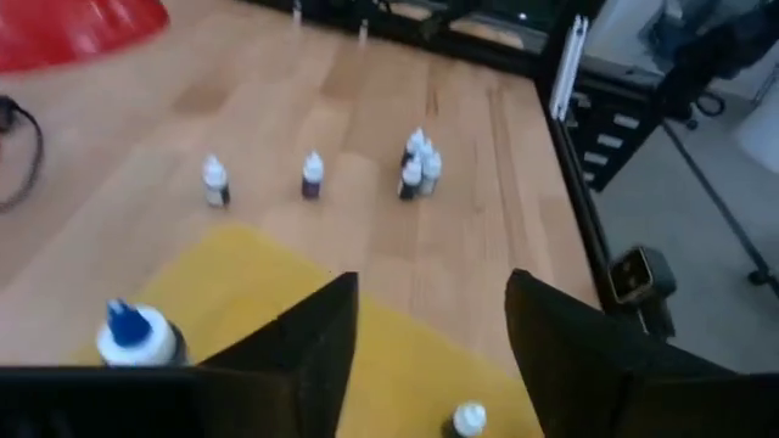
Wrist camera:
Turning the picture 90 degrees anticlockwise into portrait, which half would hold the bottle at [139, 340], the top or bottom?
bottom
In Hebrew reading order, which of the bottle at [139, 340] or the white cap at [469, 420] would be read first?
the white cap
